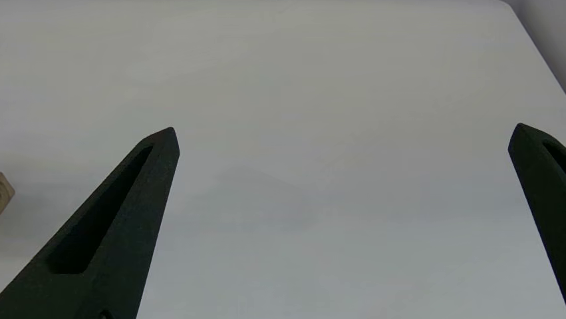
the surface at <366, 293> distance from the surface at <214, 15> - 51.8 centimetres
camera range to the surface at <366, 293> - 33.0 centimetres
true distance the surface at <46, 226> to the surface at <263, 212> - 19.4 centimetres
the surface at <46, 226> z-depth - 39.1 centimetres
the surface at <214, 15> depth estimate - 68.8 centimetres
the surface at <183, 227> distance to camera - 38.3 centimetres
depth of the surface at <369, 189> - 40.7 centimetres
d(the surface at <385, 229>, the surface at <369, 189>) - 4.8 centimetres
